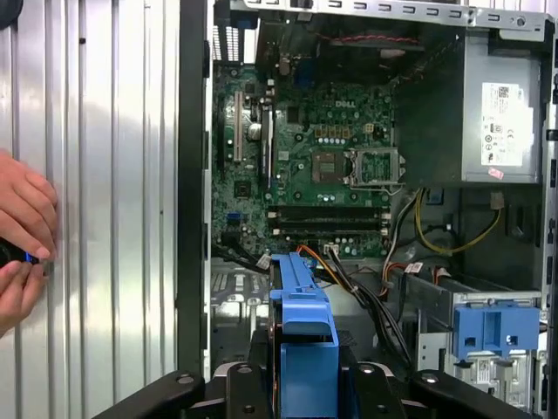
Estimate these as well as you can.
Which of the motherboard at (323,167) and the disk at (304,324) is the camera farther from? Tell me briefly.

The motherboard is the more distant one.

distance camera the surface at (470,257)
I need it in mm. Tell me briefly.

It's roughly 446 mm from the lens.

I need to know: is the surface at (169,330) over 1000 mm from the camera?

no

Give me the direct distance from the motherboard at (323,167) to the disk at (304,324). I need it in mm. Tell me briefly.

approx 345 mm

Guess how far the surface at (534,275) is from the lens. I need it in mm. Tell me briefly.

That's 341 mm.

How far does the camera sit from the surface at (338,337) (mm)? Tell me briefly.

Its depth is about 142 mm.

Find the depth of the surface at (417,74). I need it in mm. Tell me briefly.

403 mm.

